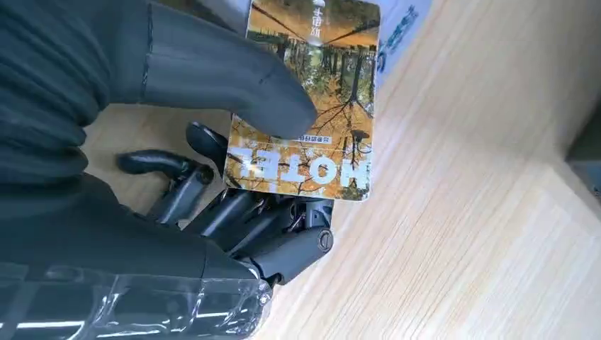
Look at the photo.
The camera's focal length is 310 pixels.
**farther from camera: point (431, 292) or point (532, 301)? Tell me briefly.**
Farther: point (532, 301)

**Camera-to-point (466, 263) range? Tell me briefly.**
Approximately 0.196 metres.

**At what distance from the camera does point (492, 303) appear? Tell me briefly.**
I'd say 0.215 metres.

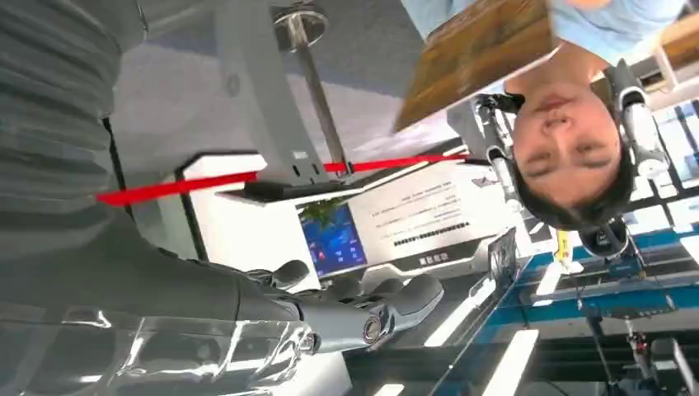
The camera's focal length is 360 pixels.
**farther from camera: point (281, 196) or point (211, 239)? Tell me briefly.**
Farther: point (211, 239)

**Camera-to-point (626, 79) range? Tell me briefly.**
Approximately 1.333 metres.

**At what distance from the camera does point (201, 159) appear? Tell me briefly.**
I'd say 3.301 metres.

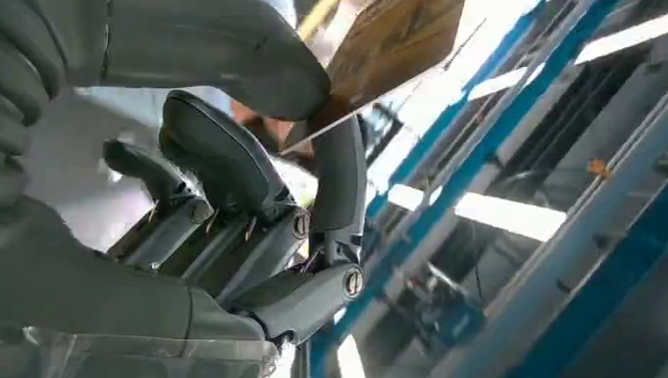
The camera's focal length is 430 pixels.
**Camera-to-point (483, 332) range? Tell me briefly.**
Approximately 1.987 metres.

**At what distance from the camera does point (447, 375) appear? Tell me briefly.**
I'd say 2.044 metres.

